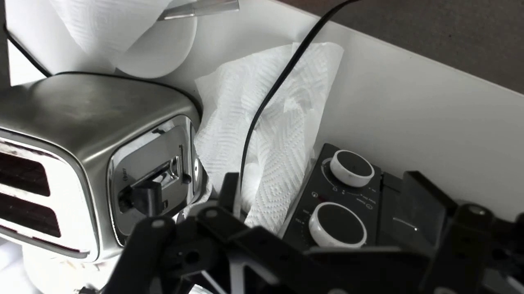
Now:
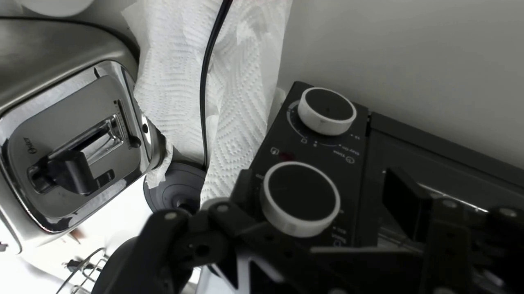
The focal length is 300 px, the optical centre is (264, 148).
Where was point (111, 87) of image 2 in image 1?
[180, 134]
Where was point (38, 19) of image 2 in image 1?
[126, 78]
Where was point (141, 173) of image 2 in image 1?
[186, 205]
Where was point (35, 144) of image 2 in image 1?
[128, 174]
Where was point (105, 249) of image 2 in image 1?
hidden
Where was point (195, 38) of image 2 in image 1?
[248, 103]
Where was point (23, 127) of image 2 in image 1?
[125, 159]
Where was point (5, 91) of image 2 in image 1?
[117, 132]
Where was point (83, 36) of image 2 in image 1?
[164, 95]
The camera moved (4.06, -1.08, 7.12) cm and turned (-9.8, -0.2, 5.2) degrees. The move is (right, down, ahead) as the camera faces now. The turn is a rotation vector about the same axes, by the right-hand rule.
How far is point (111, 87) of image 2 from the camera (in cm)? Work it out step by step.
Same point in image 1: (180, 134)
Lens distortion: small
Without the rotation = (180, 134) rotated by (9.8, 0.2, -5.2) degrees = (176, 90)
Shift in x = 176 - 111 = 65 px
Pixels from centre = 176 - 264 = -88 px
Depth = (focal length * move right - pixels from centre * move ahead) / shift = (300 * 4.06 - (-88) * 7.12) / 65 = (1218 - (-626.56)) / 65 = 1844.56 / 65 = 28.4 cm
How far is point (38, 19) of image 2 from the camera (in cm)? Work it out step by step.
Same point in image 1: (126, 78)
Lens distortion: small
Without the rotation = (126, 78) rotated by (9.8, 0.2, -5.2) degrees = (111, 35)
Shift in x = 111 - 38 = 73 px
Pixels from centre = 111 - 264 = -153 px
Depth = (focal length * move right - pixels from centre * move ahead) / shift = (300 * 4.06 - (-153) * 7.12) / 73 = (1218 - (-1089.36)) / 73 = 2307.36 / 73 = 31.6 cm
